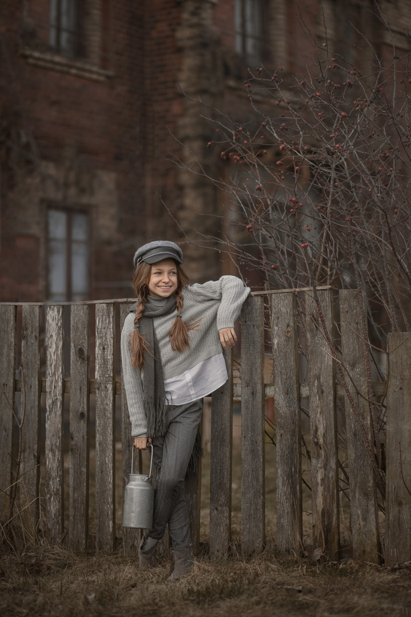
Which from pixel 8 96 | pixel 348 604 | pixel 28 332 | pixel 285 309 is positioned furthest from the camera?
pixel 8 96

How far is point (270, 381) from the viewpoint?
3730 millimetres

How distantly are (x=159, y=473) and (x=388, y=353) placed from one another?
1.37 m

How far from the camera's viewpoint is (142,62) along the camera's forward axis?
10.2 m

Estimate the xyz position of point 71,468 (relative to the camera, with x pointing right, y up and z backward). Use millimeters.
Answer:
(-831, -996, -4188)

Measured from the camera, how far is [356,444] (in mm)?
3475

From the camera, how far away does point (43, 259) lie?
30.3 feet

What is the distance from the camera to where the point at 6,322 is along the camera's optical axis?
4.39 m

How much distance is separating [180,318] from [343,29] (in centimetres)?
937

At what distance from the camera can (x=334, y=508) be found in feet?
11.6

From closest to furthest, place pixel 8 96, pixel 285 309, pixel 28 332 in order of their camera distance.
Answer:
pixel 285 309
pixel 28 332
pixel 8 96

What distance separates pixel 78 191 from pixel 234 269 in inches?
99.4

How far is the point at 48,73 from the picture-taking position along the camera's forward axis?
362 inches

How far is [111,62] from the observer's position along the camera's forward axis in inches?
388

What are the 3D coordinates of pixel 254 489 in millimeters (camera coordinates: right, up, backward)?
(269, -994, -3689)

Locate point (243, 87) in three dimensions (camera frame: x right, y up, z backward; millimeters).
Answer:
(566, 3326, -10117)

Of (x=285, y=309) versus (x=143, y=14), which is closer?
(x=285, y=309)

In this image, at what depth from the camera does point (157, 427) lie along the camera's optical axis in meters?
3.56

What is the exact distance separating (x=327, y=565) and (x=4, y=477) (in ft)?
6.94

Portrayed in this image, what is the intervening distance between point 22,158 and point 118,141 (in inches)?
62.0

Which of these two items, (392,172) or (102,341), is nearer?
(392,172)

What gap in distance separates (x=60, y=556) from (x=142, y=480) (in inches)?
36.4

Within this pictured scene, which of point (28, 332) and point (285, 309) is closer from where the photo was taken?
point (285, 309)
